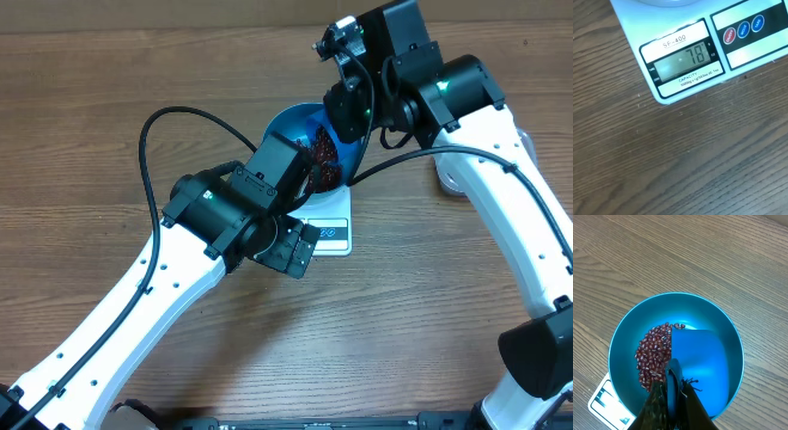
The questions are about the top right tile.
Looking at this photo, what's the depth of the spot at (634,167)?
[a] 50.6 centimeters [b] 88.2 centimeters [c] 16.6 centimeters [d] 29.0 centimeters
[d] 29.0 centimeters
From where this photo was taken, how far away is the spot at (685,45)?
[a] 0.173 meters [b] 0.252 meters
[b] 0.252 meters
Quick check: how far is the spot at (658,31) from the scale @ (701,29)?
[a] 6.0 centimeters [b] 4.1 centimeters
[b] 4.1 centimeters
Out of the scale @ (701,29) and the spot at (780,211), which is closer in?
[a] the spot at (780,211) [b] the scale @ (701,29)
[b] the scale @ (701,29)
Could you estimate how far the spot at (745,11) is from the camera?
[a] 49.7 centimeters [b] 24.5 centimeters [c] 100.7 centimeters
[b] 24.5 centimeters
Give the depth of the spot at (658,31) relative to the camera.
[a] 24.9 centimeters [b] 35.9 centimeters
[a] 24.9 centimeters
